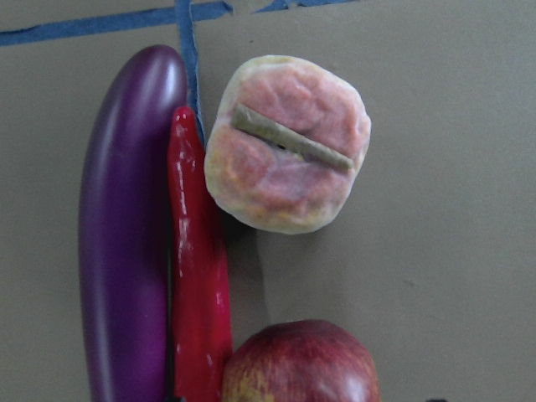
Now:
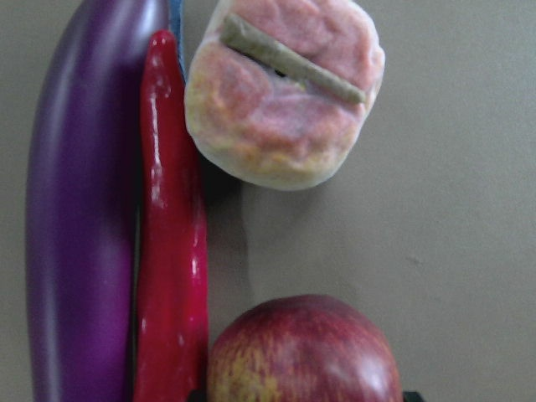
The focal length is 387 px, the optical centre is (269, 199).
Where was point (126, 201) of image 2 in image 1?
[159, 246]
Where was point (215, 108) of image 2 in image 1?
[229, 179]
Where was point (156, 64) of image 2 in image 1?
[179, 136]
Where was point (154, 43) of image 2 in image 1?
[177, 118]
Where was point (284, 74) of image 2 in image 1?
[285, 148]
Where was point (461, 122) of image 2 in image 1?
[450, 157]
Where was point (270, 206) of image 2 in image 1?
[281, 239]
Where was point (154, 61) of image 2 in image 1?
[177, 133]
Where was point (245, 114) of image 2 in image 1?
[254, 183]
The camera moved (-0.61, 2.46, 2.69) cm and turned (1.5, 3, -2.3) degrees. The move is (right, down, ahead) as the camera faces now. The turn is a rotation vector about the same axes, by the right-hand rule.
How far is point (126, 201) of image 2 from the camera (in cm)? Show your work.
In image 1: (159, 246)
Lens distortion: small
With the camera's turn undone = (159, 246) rotated by (-1.5, -3, 2.3) degrees = (134, 252)
Parallax in y = 252 - 201 = 51 px
Pixels from centre = 252 - 199 = 53 px
Depth = (focal length × move down - pixels from centre × move ahead) / parallax = (387 × 2.46 - 53 × 2.69) / 51 = (952.02 - 142.57) / 51 = 809.45 / 51 = 15.9 cm
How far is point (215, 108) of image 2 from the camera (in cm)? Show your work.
In image 1: (229, 179)
Lens distortion: small
With the camera's turn undone = (229, 179) rotated by (-1.5, -3, 2.3) degrees = (209, 187)
Parallax in y = 187 - 108 = 79 px
Pixels from centre = 187 - 199 = -12 px
Depth = (focal length × move down - pixels from centre × move ahead) / parallax = (387 × 2.46 - (-12) × 2.69) / 79 = (952.02 - (-32.28)) / 79 = 984.3 / 79 = 12.5 cm
